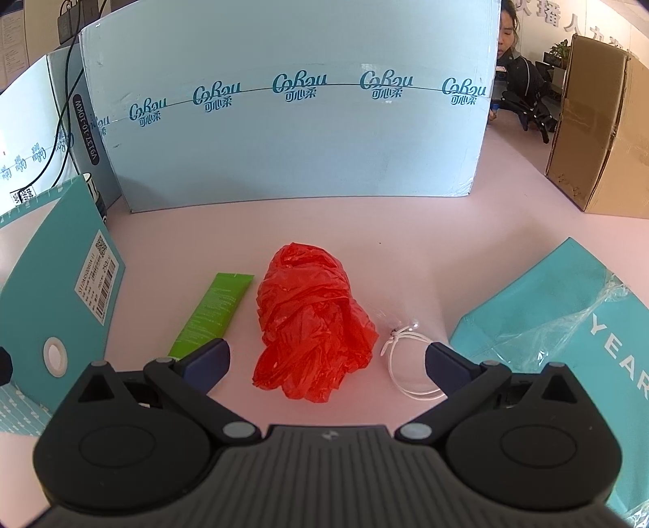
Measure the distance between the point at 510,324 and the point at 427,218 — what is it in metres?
0.168

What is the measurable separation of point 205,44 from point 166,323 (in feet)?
0.849

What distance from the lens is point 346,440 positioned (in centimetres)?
5.3

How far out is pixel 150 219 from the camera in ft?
1.085

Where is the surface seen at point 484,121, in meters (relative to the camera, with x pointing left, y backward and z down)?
(-0.172, -0.270, -0.162)

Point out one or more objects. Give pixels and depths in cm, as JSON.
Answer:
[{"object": "pink tabletop", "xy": [507, 211], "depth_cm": 32.6}, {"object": "crumpled red plastic bag", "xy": [314, 325], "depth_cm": 13.6}, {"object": "green tube", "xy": [213, 315], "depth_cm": 21.2}]

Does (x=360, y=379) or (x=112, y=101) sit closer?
(x=360, y=379)

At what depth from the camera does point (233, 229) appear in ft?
1.000

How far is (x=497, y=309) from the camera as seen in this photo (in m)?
0.182

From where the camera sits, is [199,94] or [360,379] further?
[199,94]

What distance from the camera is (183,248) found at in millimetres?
285

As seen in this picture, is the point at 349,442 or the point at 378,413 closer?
the point at 349,442

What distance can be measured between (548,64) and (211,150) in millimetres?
4265

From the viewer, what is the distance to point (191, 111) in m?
0.258

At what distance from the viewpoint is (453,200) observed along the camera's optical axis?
339 mm

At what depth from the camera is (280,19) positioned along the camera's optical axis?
200mm

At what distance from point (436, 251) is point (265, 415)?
207 mm

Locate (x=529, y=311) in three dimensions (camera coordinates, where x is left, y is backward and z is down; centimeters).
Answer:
(-14.1, -17.7, 2.9)
